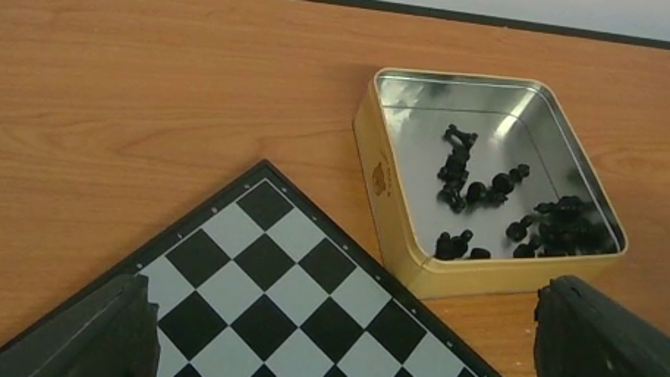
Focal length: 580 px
Question: What's the lateral misalignment of the board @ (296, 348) relative to the jaws? I need it in centimeters.
Answer: The off-center distance of the board from the gripper centerline is 3.1 cm to the left.

Question: Relative to the claw's center line in the wrist camera, how far up or down is the board? I need it in centimeters.
Answer: The TCP, moving up or down in the tool frame to center on the board, needs to go 21.8 cm down.

Question: Approach-axis distance from fingertips to the board, please. I need it in centimeters.
Answer: The fingertips would draw even with the board after a forward move of 19.0 cm.

